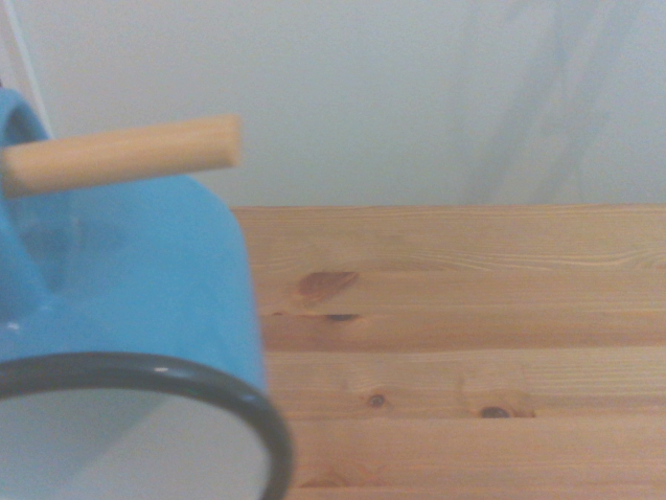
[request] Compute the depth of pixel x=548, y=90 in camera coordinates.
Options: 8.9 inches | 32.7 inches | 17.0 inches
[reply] 32.7 inches
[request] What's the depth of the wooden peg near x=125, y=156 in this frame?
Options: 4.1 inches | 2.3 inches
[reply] 4.1 inches
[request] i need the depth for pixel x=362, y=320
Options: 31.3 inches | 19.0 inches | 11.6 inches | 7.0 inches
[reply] 19.0 inches
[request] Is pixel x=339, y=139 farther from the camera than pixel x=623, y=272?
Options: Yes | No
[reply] Yes
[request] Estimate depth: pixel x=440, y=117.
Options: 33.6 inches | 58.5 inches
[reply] 33.6 inches
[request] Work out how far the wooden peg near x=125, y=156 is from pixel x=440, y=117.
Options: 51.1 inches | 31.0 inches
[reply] 31.0 inches
